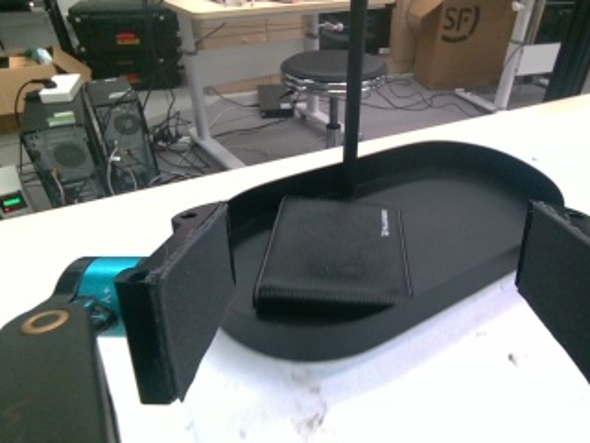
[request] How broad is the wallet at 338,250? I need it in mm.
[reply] 95 millimetres
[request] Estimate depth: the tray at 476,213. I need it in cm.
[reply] 34.9 centimetres
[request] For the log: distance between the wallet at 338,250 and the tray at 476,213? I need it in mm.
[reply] 142 millimetres
